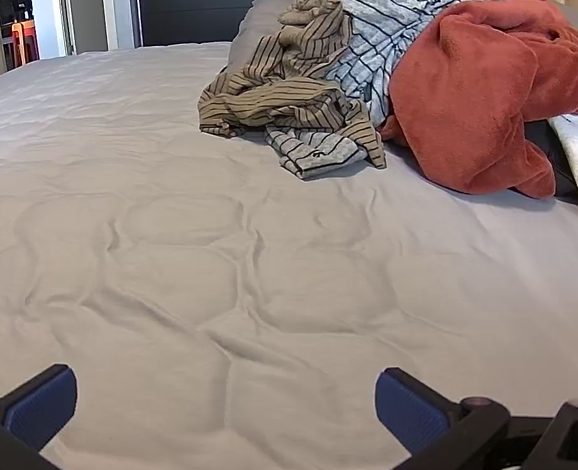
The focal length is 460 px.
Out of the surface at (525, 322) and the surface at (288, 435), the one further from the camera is the surface at (525, 322).
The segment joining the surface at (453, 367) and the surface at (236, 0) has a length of 99.4 inches.
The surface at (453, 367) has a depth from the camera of 12.3 inches.
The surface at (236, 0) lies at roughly 93.8 inches from the camera.
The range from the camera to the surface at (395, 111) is 23.5 inches.
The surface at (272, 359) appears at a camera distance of 12.4 inches.
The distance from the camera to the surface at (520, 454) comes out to 3.1 inches.
